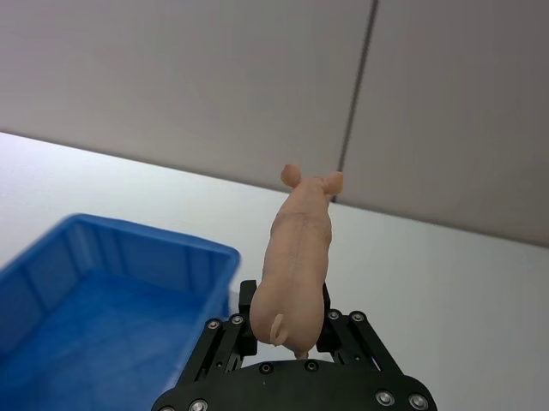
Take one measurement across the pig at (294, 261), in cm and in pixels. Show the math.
Real size ≈ 2.8 cm
Endpoints: (265, 256), (328, 267)
Size in pixels = √((328 − 265)² + (267 − 256)²) = 64 px
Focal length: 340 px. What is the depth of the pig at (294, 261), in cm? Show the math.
Depth = focal length × real size ÷ size in pixels = 340 × 2.8 ÷ 64 = 14.9 cm
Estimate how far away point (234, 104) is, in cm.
48.2
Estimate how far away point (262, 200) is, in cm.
50.2
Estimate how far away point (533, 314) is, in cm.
37.2
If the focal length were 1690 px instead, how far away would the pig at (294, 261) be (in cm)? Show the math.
Depth = focal length × real size ÷ size in pixels = 1690 × 2.8 ÷ 64 = 73.9 cm
